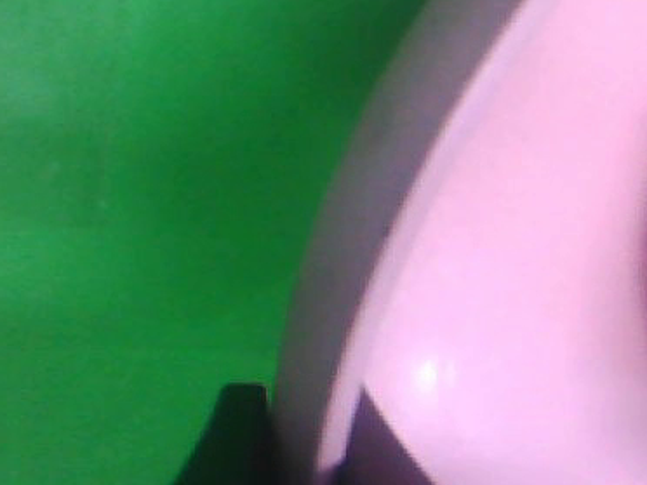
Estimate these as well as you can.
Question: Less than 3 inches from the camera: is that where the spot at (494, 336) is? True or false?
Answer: False.

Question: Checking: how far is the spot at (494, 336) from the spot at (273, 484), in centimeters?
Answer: 4.4 centimeters.

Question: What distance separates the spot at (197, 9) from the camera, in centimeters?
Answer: 18.0 centimeters.

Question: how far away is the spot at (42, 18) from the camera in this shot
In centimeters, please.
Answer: 16.2 centimeters.

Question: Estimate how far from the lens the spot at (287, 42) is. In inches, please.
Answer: 7.7 inches.

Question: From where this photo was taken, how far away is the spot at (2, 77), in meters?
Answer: 0.161 meters.

